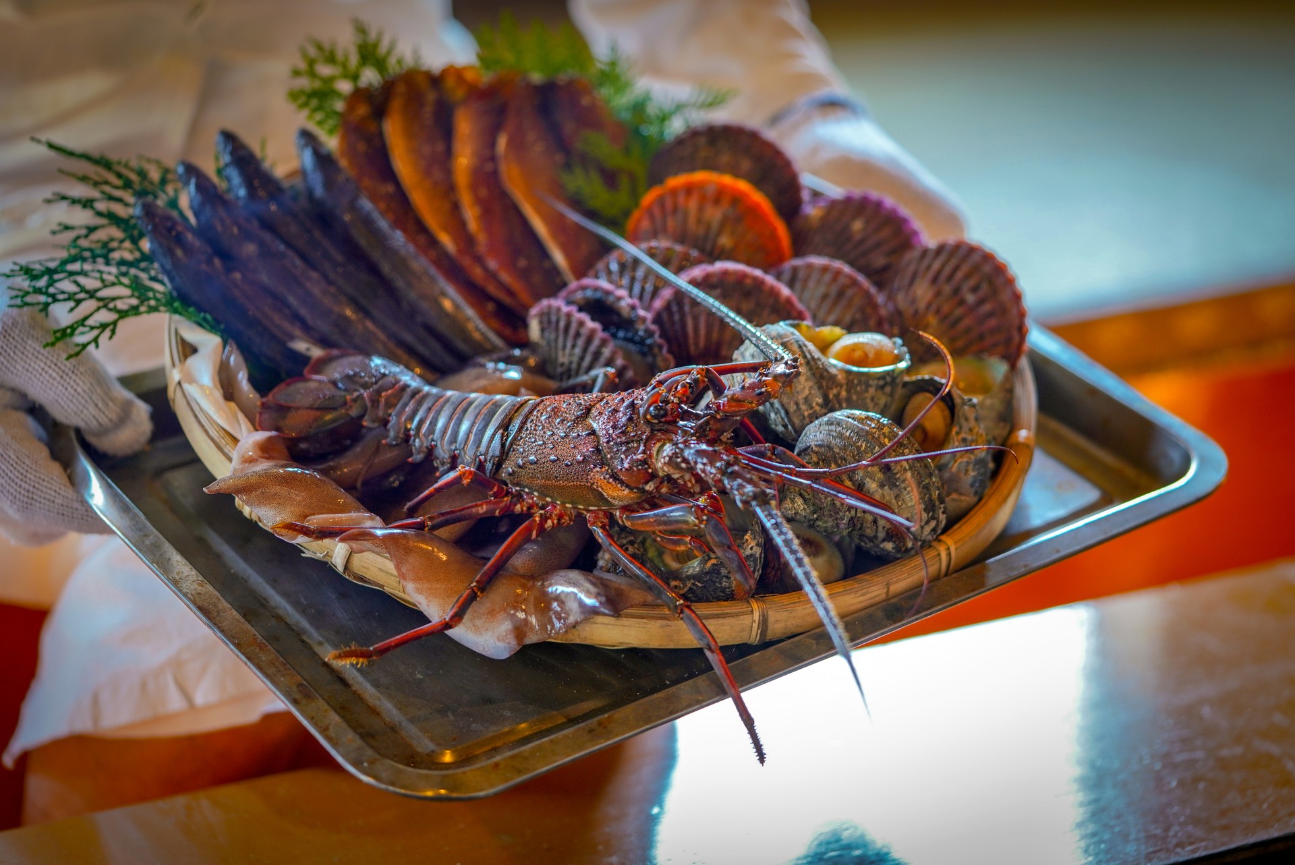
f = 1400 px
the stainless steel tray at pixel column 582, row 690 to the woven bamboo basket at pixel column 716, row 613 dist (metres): 0.071
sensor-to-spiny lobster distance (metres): 0.669
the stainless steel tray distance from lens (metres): 0.638
